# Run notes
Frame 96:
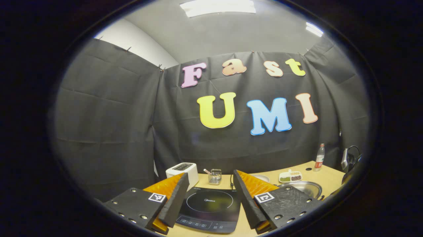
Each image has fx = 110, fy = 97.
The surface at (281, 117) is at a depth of 749 mm.
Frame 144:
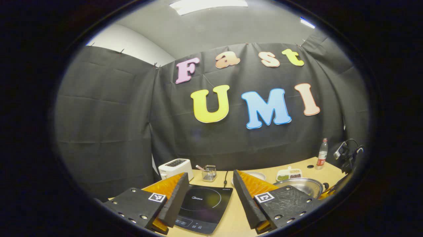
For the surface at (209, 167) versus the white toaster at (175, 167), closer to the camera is the white toaster at (175, 167).
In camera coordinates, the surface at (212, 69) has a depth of 908 mm.
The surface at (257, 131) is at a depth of 743 mm.
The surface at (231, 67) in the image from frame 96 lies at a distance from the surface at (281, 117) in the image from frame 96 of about 740 mm.
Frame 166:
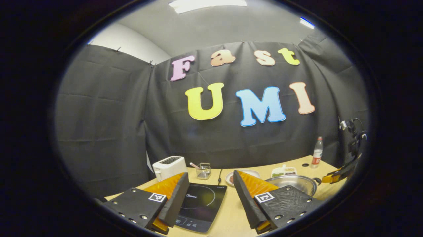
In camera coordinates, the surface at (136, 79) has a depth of 902 mm.
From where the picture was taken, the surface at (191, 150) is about 861 mm away.
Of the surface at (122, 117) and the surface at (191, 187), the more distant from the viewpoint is the surface at (122, 117).
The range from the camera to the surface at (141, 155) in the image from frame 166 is 796 mm.
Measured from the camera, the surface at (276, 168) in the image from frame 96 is 681 mm away.
